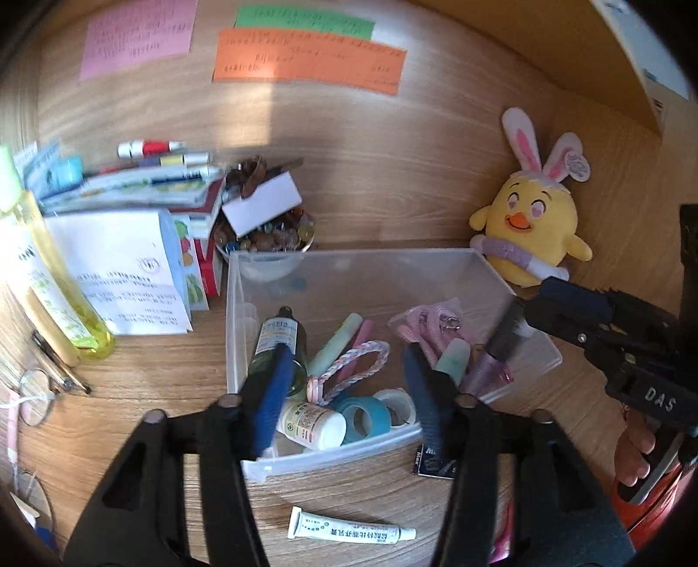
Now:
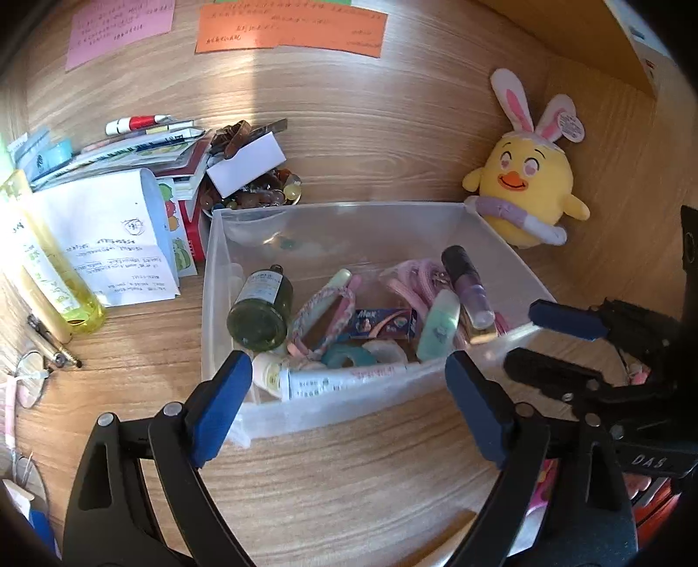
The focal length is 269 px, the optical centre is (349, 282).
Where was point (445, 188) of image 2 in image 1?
[452, 226]
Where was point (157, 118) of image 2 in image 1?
[172, 145]
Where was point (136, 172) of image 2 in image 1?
[155, 214]
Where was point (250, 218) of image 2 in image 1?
[265, 259]
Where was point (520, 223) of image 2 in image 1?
[525, 265]
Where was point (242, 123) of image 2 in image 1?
[259, 160]
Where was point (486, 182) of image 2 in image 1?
[493, 222]
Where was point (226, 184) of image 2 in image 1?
[242, 224]
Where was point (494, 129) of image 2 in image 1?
[502, 168]
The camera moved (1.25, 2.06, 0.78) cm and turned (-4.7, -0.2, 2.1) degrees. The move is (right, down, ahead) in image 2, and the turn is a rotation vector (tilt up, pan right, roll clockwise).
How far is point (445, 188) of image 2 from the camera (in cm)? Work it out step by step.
Match in image 1: (452, 226)
Lens distortion: too large to triangulate
Depth ≈ 41.0 cm
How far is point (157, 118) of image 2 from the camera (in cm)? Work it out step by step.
Match in image 1: (172, 145)
Lens distortion: too large to triangulate
Depth ≈ 18.5 cm
